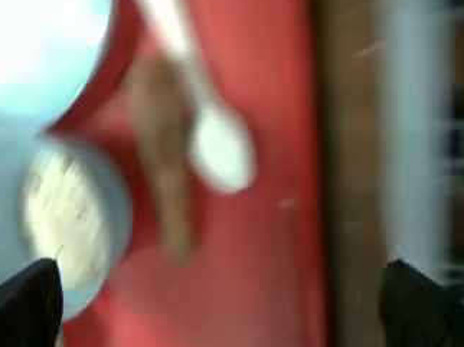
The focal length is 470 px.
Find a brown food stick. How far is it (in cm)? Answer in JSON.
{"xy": [159, 105], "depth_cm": 25.7}
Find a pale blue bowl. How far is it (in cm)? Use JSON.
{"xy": [15, 114], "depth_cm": 32.8}
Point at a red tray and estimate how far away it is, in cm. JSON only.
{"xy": [222, 313], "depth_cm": 29.2}
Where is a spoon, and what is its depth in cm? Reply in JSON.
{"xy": [222, 160], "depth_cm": 27.1}
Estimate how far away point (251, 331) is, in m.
0.287
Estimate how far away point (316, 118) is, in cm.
25.6
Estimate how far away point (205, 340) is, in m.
0.300
